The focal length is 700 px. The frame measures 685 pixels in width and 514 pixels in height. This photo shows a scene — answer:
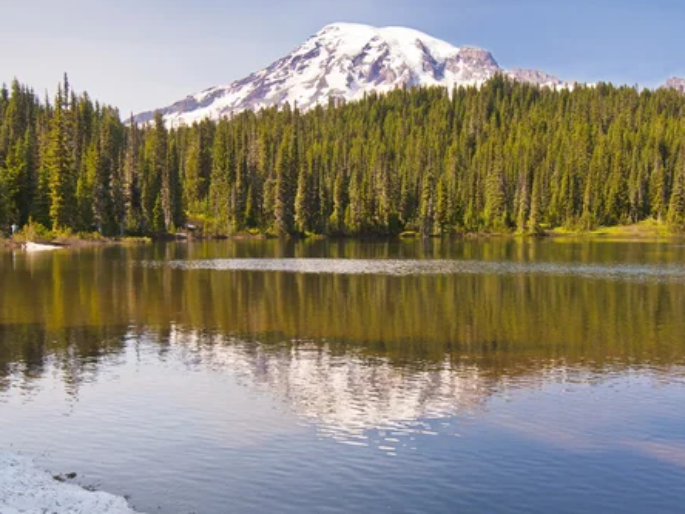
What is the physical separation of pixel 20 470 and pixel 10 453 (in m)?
1.97

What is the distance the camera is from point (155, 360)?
1241 inches

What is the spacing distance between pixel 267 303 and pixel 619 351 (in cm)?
2529

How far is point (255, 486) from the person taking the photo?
16.3 meters

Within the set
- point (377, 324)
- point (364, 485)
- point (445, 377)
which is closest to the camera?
point (364, 485)

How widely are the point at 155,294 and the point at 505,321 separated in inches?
1112

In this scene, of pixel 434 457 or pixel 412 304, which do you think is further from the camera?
pixel 412 304

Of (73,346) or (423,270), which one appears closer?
(73,346)

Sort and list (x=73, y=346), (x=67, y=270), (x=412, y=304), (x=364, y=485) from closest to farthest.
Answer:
(x=364, y=485)
(x=73, y=346)
(x=412, y=304)
(x=67, y=270)

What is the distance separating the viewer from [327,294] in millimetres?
55229

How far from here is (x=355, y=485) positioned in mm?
16463

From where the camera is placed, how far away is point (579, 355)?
107 ft

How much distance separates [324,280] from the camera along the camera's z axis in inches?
2582

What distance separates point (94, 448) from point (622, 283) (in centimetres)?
5329

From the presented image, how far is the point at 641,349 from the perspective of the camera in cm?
3418

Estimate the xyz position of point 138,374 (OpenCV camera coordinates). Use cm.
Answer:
(-841, 483, 2870)

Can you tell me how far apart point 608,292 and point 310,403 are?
38.5 m

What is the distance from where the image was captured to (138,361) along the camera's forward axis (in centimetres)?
3111

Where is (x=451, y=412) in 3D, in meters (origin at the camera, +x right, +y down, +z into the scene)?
(3.60, 5.16, 22.90)

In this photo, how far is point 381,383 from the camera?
88.0ft

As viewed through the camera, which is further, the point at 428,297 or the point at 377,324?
the point at 428,297

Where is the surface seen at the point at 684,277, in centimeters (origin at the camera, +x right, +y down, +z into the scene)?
(3330, 197, 6727)

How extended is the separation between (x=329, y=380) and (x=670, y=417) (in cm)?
1226
